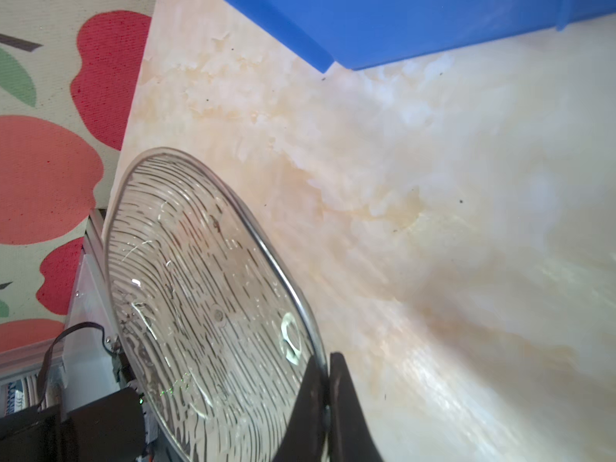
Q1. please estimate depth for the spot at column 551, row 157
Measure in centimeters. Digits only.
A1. 9.2

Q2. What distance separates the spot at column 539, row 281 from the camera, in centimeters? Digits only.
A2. 9.5

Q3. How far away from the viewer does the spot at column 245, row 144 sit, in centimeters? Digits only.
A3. 20.4

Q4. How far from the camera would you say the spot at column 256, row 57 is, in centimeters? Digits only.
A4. 19.6

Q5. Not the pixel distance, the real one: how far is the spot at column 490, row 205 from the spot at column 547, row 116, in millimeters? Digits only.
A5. 37

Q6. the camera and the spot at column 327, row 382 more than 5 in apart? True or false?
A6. False.

